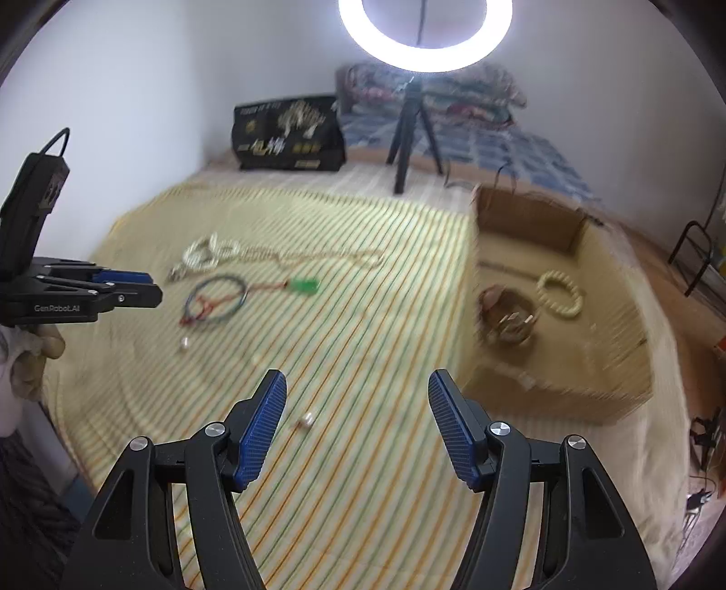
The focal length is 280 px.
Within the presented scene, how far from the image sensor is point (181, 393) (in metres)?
0.191

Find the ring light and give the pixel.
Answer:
[424,36]

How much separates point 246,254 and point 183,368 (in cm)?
15.5

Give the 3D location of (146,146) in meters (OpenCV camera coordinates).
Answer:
(-0.436, -0.321, 0.387)

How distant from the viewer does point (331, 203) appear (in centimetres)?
38.7

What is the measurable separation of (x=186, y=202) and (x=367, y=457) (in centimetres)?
49.9

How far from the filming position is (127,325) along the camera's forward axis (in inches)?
9.33

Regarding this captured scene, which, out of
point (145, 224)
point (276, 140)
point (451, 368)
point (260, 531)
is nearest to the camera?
point (260, 531)

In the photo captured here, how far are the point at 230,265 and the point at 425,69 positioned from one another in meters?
0.397

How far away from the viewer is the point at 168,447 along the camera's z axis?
0.062 m

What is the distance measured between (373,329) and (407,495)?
13.4cm

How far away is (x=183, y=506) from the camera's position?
12.8 cm

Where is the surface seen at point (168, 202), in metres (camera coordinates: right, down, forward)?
(-0.366, -0.192, 0.425)

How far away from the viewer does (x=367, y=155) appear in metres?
0.547

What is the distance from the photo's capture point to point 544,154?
81.4 centimetres

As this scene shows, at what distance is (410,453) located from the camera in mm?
163

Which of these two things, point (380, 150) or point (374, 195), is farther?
point (380, 150)

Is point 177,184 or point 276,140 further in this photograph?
point 177,184
